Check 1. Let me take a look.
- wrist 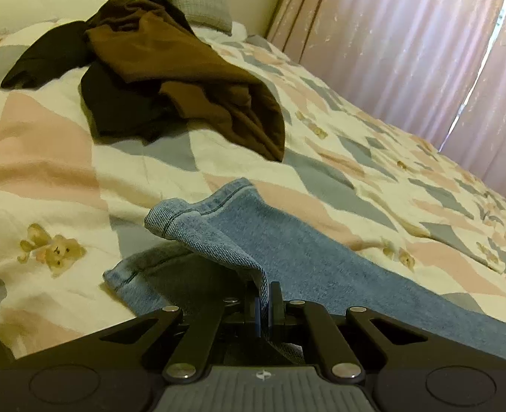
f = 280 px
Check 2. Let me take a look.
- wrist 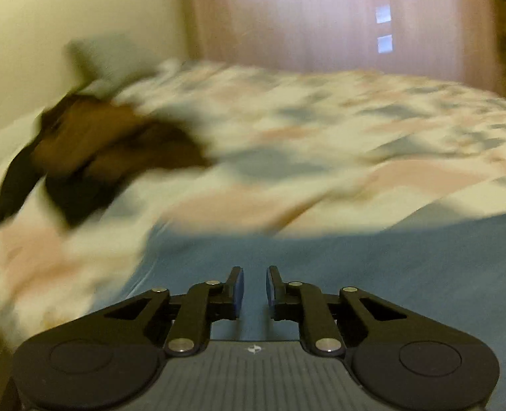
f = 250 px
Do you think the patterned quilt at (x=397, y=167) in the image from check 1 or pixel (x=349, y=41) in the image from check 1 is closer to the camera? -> the patterned quilt at (x=397, y=167) in the image from check 1
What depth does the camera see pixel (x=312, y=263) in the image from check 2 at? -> about 193 millimeters
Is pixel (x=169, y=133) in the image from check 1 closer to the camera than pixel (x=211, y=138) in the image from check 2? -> yep
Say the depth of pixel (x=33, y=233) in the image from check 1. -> about 158 millimeters
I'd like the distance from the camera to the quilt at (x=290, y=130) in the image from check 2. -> about 448 millimeters
